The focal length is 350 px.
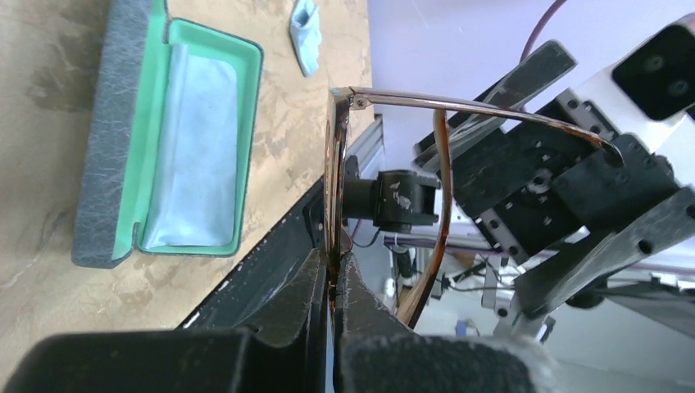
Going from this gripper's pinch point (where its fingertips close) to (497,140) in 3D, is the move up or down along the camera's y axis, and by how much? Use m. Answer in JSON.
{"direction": "up", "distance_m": 0.061}

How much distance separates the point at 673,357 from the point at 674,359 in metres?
0.019

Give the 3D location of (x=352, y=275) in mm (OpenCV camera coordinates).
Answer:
(0, 24, 111)

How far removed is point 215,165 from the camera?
0.259 metres

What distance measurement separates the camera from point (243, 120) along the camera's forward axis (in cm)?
26.6

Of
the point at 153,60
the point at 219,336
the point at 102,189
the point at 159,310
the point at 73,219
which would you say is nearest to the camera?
the point at 219,336

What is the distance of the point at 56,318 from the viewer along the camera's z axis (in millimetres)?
194

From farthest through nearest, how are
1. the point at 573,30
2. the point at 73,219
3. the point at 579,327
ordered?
the point at 579,327, the point at 573,30, the point at 73,219

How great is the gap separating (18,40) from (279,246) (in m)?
0.285

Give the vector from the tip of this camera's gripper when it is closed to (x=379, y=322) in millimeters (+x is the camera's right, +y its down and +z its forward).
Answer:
(14, 3, -72)

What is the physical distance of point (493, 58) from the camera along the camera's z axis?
2.138 feet

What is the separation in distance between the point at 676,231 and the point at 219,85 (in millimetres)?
294

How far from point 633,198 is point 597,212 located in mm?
19

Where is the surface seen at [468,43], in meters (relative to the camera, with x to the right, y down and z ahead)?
(0.215, -0.291, 0.654)

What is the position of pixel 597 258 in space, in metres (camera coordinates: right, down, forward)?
(0.114, 0.027, 0.162)

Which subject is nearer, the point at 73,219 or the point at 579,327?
the point at 73,219

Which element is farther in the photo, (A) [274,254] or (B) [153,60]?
(A) [274,254]

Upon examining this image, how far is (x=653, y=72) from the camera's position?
19.3cm

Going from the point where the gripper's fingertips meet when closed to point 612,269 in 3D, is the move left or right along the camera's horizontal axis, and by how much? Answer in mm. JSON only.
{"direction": "right", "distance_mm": 132}

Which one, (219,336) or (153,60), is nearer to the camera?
(219,336)

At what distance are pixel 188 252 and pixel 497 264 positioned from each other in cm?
77.7

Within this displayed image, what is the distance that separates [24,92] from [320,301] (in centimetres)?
19.1

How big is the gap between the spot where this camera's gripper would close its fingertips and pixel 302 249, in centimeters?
32.4

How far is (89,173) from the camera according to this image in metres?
0.161

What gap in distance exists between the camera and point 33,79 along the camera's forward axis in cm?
17.6

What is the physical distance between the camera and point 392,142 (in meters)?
0.815

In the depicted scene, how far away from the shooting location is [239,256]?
0.348m
